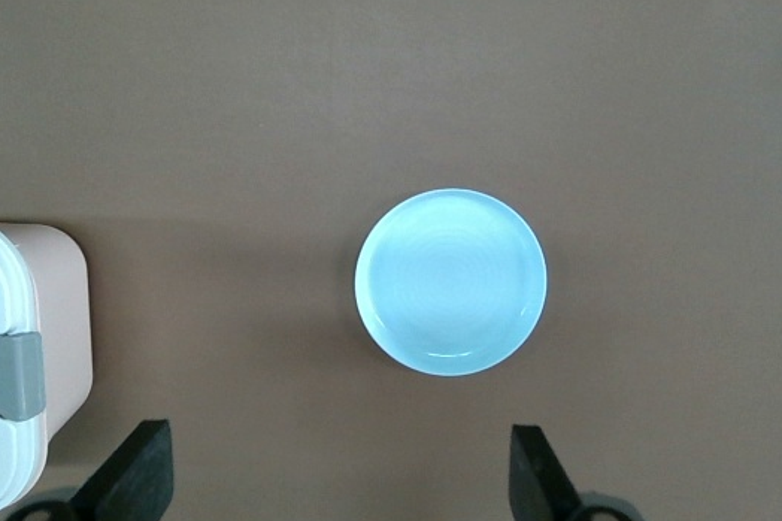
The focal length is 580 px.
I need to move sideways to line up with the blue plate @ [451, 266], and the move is 8.1cm right.
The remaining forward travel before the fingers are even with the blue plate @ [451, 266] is 40.6cm.
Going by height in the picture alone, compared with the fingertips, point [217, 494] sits lower.
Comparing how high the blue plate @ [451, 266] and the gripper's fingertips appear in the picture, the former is higher.
